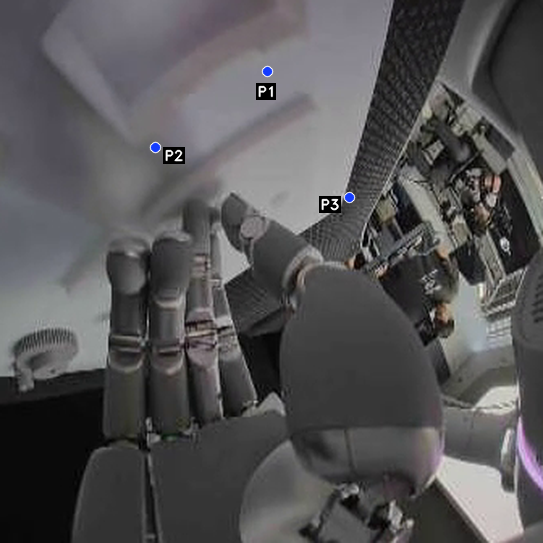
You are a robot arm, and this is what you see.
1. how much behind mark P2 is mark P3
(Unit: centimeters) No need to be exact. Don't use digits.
nineteen centimetres
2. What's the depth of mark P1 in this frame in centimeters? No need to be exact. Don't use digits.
eight centimetres
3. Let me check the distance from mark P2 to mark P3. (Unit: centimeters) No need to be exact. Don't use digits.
twenty-four centimetres
